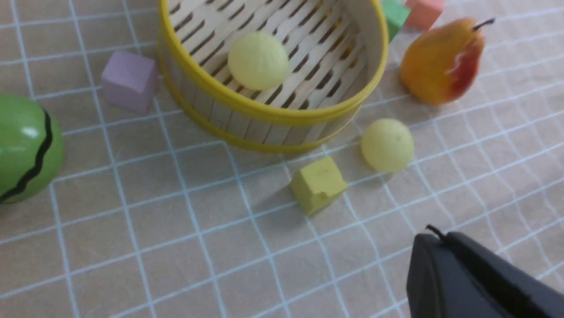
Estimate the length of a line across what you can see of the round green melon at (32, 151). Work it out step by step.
Physical size ≈ 6.7 cm
Endpoints: (32, 100), (32, 196)
Size in the image = 196 − 100 = 96 px
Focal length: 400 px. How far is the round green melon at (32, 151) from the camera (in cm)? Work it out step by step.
Depth = focal length × physical size / size in the image = 400 × 6.7 / 96 = 27.9 cm
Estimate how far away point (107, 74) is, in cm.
32.8
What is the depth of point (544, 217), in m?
0.472
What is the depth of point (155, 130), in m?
0.358
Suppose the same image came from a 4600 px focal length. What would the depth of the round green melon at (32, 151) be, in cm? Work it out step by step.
Depth = focal length × physical size / size in the image = 4600 × 6.7 / 96 = 321.0 cm
